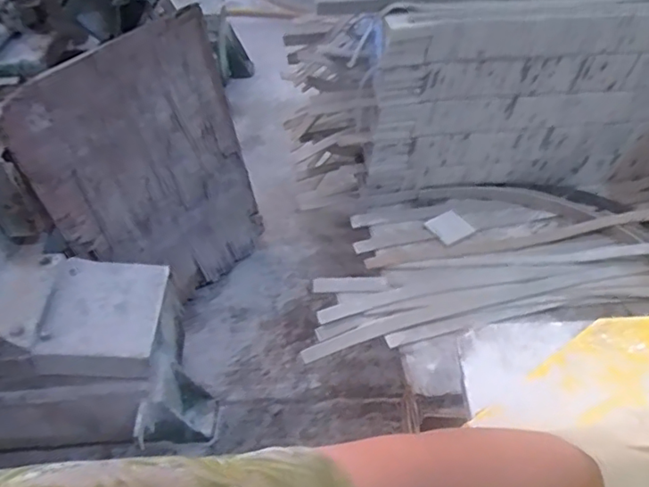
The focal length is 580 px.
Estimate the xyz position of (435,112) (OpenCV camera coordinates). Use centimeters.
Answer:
(29.1, -33.9, 149.0)

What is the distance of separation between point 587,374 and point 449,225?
0.975 meters

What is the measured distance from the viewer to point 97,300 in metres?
1.314

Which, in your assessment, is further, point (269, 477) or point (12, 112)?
point (12, 112)

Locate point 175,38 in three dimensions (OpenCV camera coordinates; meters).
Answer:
(-0.360, -0.499, 1.445)

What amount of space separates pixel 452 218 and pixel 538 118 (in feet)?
1.157

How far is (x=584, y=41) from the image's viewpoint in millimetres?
1371

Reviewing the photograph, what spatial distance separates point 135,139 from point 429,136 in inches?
29.38

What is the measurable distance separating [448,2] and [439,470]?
48.56 inches

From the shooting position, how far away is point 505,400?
0.615m

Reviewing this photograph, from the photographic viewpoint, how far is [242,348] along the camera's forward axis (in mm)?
1649

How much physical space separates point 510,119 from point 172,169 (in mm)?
903

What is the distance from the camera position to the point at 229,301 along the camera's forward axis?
178.6 centimetres

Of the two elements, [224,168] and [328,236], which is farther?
[328,236]

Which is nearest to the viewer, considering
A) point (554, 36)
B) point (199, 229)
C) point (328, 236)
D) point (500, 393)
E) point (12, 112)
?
point (500, 393)

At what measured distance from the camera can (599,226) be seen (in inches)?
60.29

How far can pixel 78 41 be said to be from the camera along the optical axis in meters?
1.535

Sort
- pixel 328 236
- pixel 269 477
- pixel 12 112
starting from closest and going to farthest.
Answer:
pixel 269 477 < pixel 12 112 < pixel 328 236

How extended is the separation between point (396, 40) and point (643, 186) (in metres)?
0.903

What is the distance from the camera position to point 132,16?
137.2 centimetres

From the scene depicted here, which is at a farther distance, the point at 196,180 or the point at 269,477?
the point at 196,180

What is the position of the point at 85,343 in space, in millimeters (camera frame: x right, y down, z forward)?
(-490, 207, 1231)

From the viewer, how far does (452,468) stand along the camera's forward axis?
33.9cm
